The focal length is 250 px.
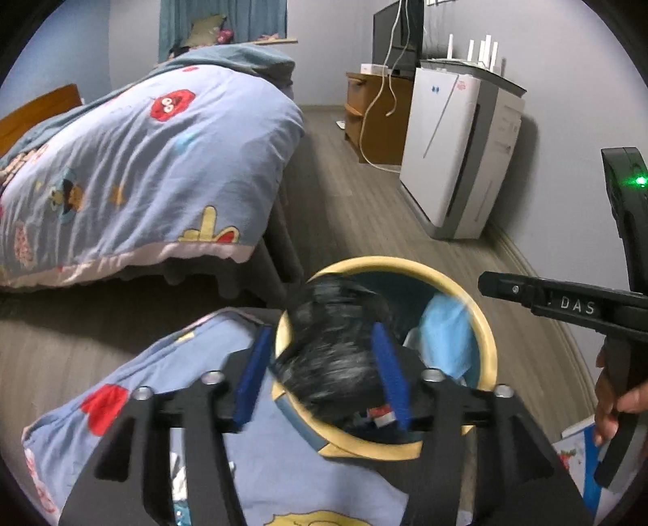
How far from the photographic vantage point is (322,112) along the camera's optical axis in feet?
7.50

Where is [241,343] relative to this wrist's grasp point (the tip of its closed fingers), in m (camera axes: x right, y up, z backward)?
(-0.097, -0.055, -0.142)

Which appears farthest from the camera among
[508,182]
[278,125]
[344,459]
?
[508,182]

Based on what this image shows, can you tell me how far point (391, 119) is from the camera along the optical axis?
3.425ft

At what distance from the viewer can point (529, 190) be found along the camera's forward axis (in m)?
0.58

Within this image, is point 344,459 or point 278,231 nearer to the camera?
point 344,459

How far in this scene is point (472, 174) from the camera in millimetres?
624

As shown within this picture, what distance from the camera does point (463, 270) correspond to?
707mm

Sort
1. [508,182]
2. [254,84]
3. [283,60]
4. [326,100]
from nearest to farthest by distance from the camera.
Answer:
[254,84] → [283,60] → [508,182] → [326,100]

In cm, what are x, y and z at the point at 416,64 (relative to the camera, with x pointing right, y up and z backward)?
(38.3, 84.1, -72.1)

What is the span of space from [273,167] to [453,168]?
1.959 ft

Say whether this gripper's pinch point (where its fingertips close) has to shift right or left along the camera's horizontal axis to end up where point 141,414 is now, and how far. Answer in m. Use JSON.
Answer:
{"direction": "left", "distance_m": 0.055}

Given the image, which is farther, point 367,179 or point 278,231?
point 367,179

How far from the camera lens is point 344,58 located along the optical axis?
1956mm

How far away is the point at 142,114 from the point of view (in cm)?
25.9

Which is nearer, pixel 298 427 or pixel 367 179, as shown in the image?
pixel 298 427

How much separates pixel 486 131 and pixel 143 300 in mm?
1087

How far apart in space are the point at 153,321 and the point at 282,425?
0.52 meters

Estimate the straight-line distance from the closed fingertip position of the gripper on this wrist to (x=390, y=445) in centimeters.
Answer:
14.4

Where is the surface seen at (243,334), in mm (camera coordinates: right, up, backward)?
(-98, -82, -284)

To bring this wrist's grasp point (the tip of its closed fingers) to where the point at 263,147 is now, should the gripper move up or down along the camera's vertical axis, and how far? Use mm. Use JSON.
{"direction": "up", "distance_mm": 170}

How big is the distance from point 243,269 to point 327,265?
308 millimetres

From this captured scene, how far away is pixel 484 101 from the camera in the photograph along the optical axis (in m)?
0.46

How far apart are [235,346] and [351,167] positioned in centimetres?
113.0

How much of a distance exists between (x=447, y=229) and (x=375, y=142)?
65.3 cm

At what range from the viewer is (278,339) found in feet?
0.82

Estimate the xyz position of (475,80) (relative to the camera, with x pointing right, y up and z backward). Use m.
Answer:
(0.393, 0.487, -0.418)
